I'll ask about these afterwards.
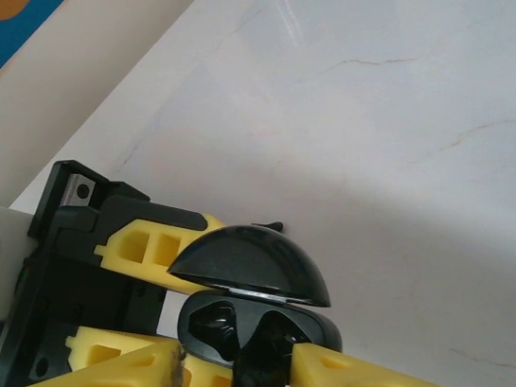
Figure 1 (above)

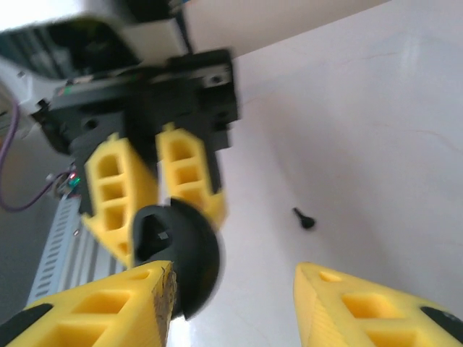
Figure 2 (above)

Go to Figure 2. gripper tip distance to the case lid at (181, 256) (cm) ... 2.0
